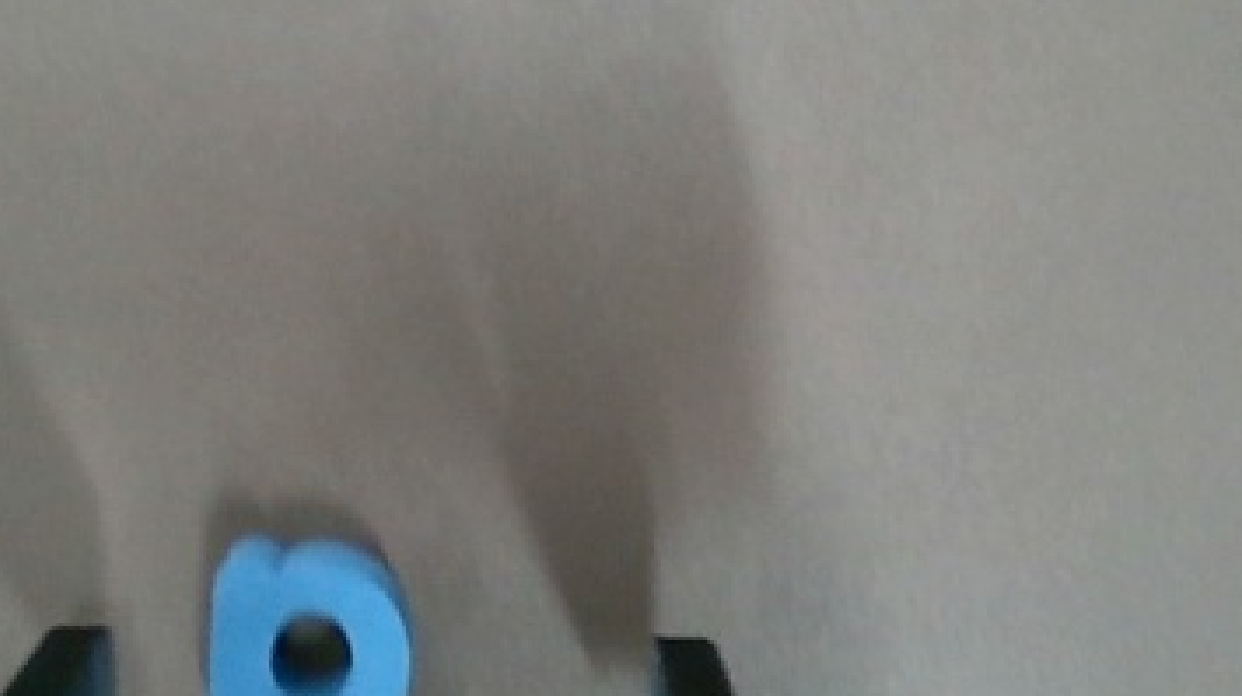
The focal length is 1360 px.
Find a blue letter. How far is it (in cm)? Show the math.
Position in the image: (309, 624)
Edges: (207, 675), (409, 692)
Size in the image = √((409 - 207)² + (692 - 675)²) = 203 px
Real size ≈ 2.4 cm
Depth = focal length · real size / size in the image = 1360 · 2.4 / 203 = 16.1 cm
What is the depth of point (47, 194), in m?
0.160
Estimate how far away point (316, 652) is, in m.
0.167
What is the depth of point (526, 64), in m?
0.157
